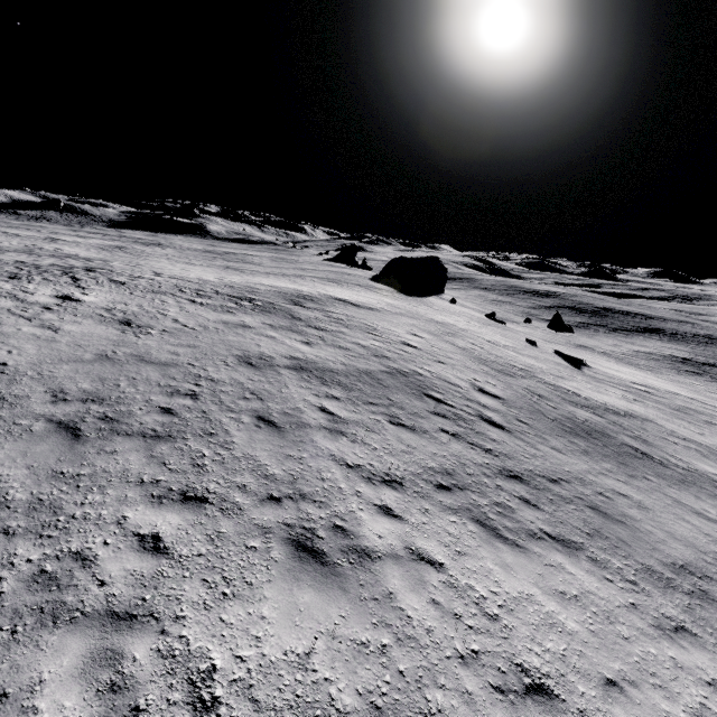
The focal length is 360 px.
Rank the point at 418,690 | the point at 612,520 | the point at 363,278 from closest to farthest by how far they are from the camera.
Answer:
the point at 418,690
the point at 612,520
the point at 363,278

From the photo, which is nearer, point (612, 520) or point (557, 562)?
point (557, 562)

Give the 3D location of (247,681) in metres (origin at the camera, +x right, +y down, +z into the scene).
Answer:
(-1.24, 3.60, 4.00)

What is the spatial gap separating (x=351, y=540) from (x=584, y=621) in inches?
165

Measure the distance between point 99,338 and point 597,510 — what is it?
16.4 meters

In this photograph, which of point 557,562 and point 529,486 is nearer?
point 557,562

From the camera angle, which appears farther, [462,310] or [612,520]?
[462,310]

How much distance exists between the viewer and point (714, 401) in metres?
35.7

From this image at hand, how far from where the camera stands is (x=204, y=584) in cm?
496

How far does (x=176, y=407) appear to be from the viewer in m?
9.10

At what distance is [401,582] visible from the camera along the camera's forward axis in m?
5.68

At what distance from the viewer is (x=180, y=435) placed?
8047 millimetres

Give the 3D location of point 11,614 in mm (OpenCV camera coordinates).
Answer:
(-4020, 2968, 4156)

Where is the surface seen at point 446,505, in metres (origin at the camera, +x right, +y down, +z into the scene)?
(1.96, 3.29, 8.01)

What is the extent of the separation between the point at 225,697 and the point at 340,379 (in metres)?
9.85

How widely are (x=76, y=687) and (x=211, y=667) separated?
4.17 feet

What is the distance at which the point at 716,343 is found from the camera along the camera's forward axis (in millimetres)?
71188

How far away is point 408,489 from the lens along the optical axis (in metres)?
8.15

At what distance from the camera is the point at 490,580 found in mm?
6297

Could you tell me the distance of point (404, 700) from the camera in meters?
4.18

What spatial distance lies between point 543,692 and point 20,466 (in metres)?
8.94

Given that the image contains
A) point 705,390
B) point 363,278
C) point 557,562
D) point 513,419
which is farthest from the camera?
point 363,278

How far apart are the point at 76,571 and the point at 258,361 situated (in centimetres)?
875
